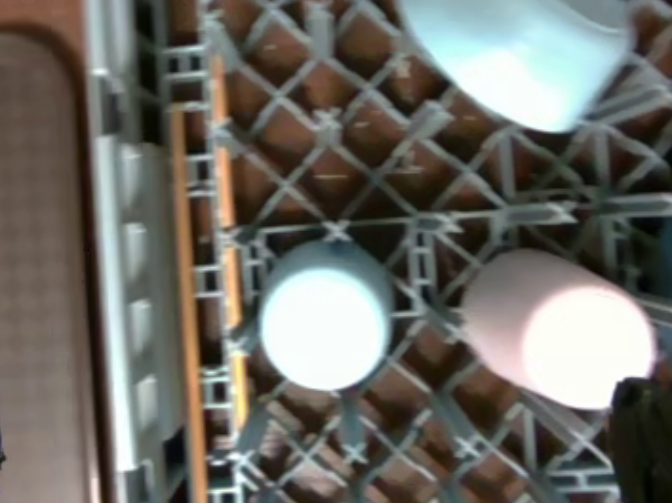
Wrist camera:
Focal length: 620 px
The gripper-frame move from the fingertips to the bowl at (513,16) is 9.4 centimetres to the right, 3.7 centimetres up and 20.1 centimetres forward.
